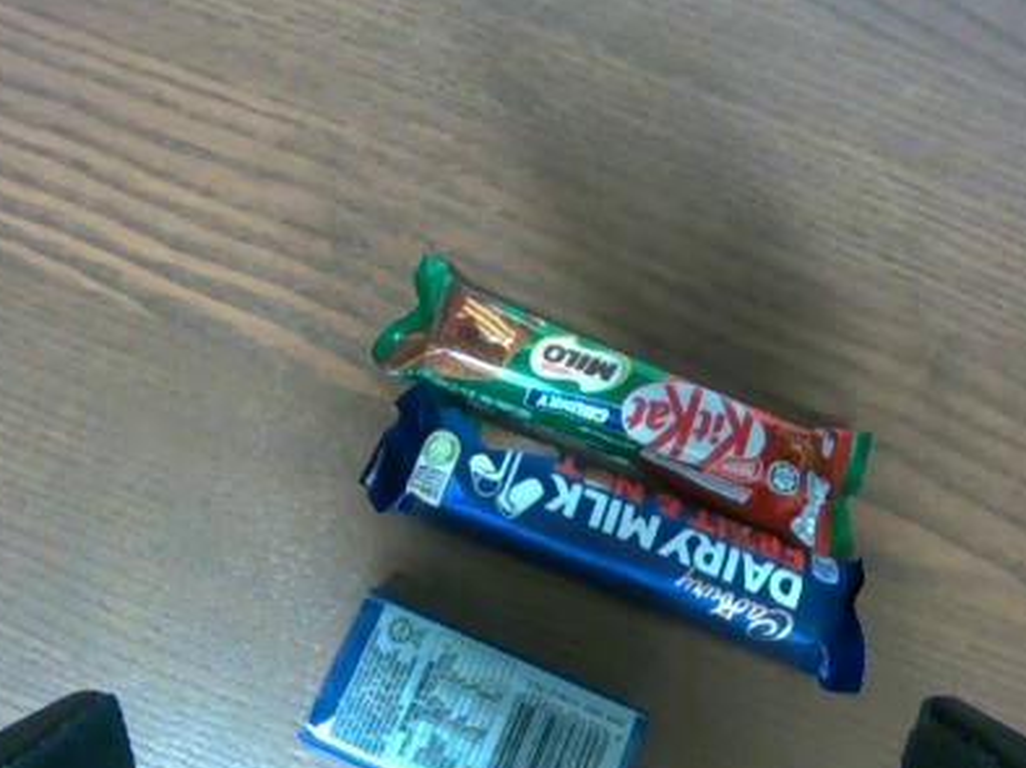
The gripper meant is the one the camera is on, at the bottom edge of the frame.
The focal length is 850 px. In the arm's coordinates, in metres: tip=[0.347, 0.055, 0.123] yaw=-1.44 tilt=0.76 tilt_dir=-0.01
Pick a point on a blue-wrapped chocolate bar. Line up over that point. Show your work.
Blue-wrapped chocolate bar: pixel (621, 527)
Where the gripper would land: (440, 718)
Offset right in the picture ≈ 0.046 m
Offset up in the picture ≈ 0.049 m
Picture right, in the arm's axes = (cos(yaw), sin(yaw)) = (cos(-1.44), sin(-1.44)) = (0.130, -0.991)
Picture up, in the arm's axes = (-sin(yaw), cos(yaw)) = (0.991, 0.130)
Move = offset right × picture right + offset up × picture up = 0.046 × (0.130, -0.991) + 0.049 × (0.991, 0.130) = (0.055, -0.039) m
Goal = tip + move = (0.347, 0.055) + (0.055, -0.039) = (0.402, 0.016) m
Distance to move = √(0.055² + (-0.039)²) = 0.067 m
Lined up already (within 0.02 m)? 0.067 ≥ 0.02, so no
